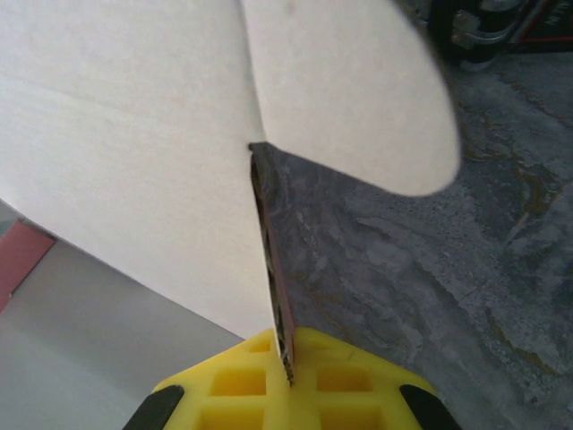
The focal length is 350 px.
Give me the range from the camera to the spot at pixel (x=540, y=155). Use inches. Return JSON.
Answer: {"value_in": 7.6}
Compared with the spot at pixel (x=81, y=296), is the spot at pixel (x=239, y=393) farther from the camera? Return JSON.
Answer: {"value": false}
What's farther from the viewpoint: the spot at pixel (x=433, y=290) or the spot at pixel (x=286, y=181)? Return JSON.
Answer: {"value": "spot at pixel (x=286, y=181)"}
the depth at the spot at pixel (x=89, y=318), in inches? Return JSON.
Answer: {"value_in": 8.7}
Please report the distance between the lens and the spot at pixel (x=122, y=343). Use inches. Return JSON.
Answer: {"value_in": 8.3}
